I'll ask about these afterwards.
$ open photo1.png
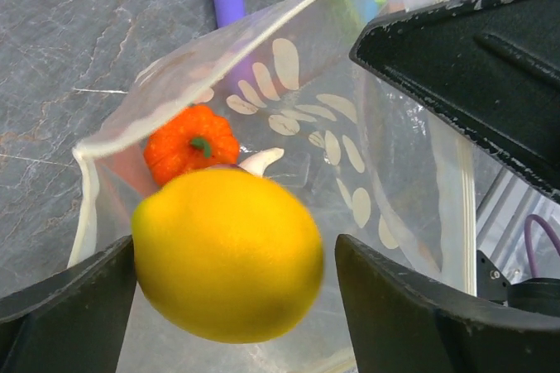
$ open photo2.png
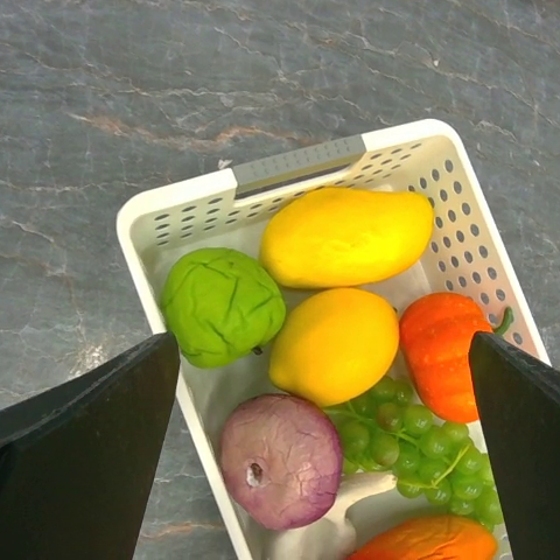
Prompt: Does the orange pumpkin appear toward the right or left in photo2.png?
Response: right

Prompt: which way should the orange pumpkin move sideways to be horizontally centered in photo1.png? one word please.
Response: right

